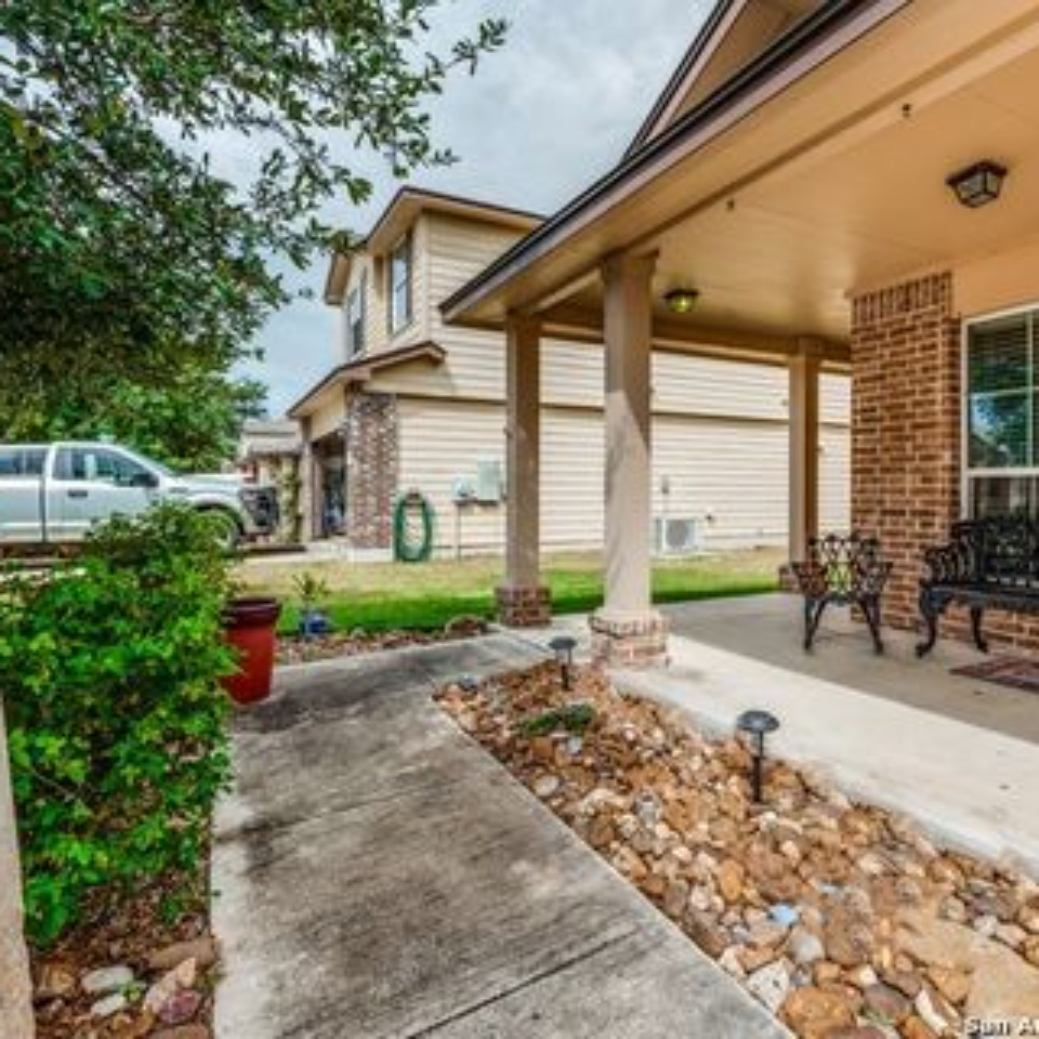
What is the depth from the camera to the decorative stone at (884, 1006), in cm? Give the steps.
Edges: (864, 1003), (911, 1003)
True size parallel to the image plane ≈ 11.5 cm
Size in pixels = 911 − 864 = 47 px
Focal length ≈ 720 px
Distance = focal length × true size ÷ size in pixels = 720 × 11.5 ÷ 47 = 176.2 cm
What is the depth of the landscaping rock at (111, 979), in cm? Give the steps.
Edges: (80, 984), (135, 975)
True size parallel to the image plane ≈ 14.8 cm
Size in pixels = √((135 − 80)² + (984 − 975)²) = 56 px
Distance = focal length × true size ÷ size in pixels = 720 × 14.8 ÷ 56 = 190.3 cm
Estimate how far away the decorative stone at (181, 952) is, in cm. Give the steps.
Edges: (145, 959), (216, 949)
True size parallel to the image plane ≈ 19.7 cm
Size in pixels = √((216 − 145)² + (959 − 949)²) = 72 px
Distance = focal length × true size ÷ size in pixels = 720 × 19.7 ÷ 72 = 197.0 cm
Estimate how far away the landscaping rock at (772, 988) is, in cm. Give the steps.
Edges: (789, 963), (757, 998)
True size parallel to the image plane ≈ 12.1 cm
Size in pixels = √((789 − 757)² + (998 − 963)²) = 47 px
Distance = focal length × true size ÷ size in pixels = 720 × 12.1 ÷ 47 = 185.4 cm
